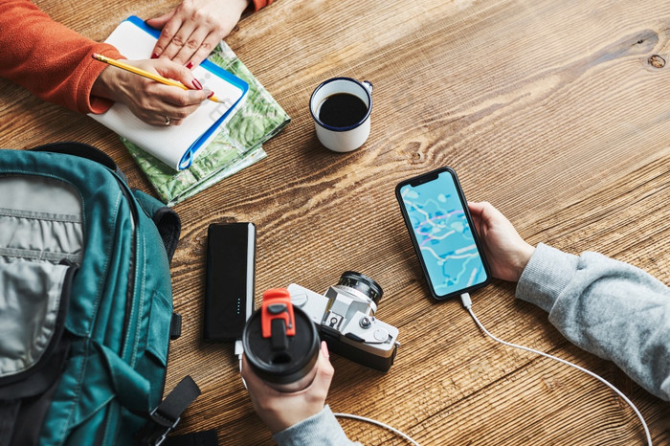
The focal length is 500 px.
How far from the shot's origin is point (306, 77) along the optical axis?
917 millimetres

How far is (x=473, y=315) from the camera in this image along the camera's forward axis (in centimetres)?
79

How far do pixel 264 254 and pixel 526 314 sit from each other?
0.43m

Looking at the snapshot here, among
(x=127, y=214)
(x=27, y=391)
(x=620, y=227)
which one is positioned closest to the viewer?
(x=27, y=391)

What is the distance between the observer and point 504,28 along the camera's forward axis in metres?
0.93

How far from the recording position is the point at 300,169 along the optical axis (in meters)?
0.87

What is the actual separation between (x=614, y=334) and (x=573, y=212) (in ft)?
0.68

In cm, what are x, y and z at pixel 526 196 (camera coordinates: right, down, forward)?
(32, -4, 85)

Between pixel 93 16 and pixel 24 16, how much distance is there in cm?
12

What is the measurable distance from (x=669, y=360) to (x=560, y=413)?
17 centimetres

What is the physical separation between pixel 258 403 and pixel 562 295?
0.47 meters

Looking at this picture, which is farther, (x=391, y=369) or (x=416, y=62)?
(x=416, y=62)

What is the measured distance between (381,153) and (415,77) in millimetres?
159

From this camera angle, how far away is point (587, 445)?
2.40 ft

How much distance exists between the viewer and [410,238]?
84cm

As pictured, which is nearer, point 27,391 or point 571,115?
point 27,391

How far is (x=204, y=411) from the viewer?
76 centimetres

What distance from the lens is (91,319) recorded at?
0.60m

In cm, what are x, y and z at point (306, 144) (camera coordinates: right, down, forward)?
(-5, -14, 89)

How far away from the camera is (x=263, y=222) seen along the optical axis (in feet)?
2.78

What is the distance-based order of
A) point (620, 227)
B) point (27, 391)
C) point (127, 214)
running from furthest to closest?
point (620, 227), point (127, 214), point (27, 391)

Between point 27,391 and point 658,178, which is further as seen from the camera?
point 658,178

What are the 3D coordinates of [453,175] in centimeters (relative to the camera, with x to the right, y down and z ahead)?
(19, -8, 83)
